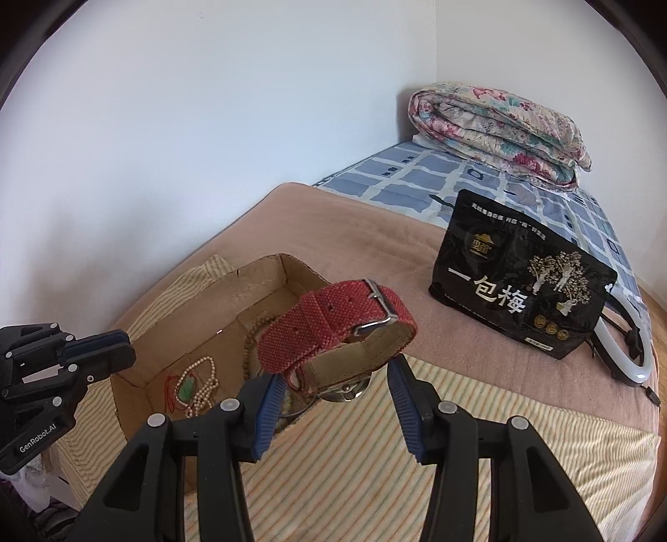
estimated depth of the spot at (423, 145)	86 centimeters.
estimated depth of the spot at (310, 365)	11 centimeters.
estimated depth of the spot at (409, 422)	8 centimeters.
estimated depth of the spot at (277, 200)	50 centimeters.
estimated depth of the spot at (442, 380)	25 centimeters.
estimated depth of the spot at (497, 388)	23 centimeters.
